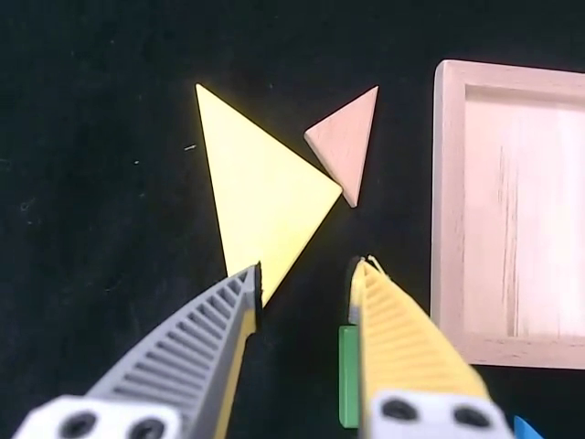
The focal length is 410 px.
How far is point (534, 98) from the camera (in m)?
0.17
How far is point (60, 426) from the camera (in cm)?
7.0
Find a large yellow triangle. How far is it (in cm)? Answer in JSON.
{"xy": [260, 197], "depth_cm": 15.7}
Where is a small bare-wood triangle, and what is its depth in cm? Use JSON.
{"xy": [346, 141], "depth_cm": 16.5}
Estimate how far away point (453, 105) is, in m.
0.17
